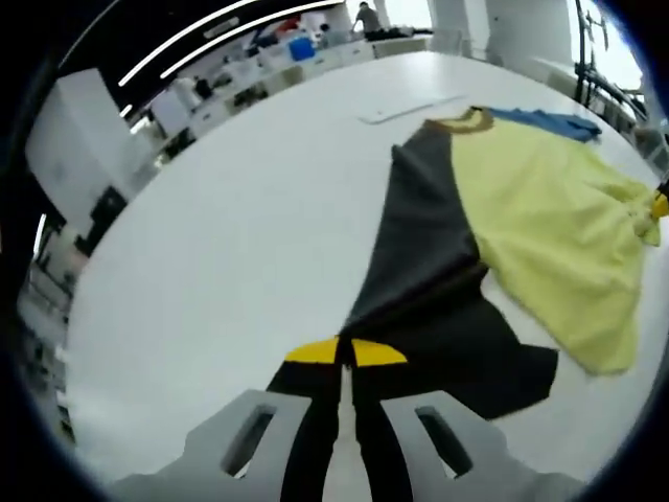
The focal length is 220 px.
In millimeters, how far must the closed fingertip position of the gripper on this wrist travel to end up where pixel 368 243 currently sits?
86

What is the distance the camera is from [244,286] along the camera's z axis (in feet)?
0.648

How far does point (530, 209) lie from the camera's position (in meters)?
0.154

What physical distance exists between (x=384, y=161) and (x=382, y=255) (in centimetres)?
13.3

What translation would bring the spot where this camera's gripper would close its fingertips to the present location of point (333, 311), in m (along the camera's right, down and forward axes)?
(-0.004, -0.002, 0.037)

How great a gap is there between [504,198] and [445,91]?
1.120 ft

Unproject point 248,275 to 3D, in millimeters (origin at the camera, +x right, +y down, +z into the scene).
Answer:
(-93, 29, 204)

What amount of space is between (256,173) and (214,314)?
8.78 inches

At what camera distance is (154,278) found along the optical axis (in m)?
0.254

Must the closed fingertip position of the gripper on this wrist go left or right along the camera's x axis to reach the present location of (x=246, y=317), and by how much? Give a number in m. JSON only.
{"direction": "left", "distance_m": 0.083}

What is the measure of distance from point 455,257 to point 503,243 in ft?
0.181

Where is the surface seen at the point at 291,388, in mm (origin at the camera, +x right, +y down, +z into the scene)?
(-19, 52, 67)

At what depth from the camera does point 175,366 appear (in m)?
0.162

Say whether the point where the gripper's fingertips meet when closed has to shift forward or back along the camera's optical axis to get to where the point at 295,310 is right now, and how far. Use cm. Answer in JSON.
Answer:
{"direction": "forward", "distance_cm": 4.6}

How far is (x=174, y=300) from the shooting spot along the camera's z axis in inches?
8.46

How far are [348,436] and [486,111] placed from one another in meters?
0.448

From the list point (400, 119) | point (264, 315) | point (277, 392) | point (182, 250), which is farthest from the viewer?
point (400, 119)

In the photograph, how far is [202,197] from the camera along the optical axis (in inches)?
13.30

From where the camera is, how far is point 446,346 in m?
0.120

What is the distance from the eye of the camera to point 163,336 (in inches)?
7.39

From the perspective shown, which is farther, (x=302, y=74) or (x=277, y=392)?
(x=302, y=74)

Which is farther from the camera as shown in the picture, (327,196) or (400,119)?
(400,119)

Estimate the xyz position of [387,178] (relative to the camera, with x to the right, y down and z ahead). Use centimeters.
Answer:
(4.8, -7.3, 22.9)

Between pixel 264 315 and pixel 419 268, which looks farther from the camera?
pixel 264 315

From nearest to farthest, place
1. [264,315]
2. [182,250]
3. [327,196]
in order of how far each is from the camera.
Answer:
[264,315]
[327,196]
[182,250]

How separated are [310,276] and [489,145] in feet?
0.860

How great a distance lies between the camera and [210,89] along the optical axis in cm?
319.4
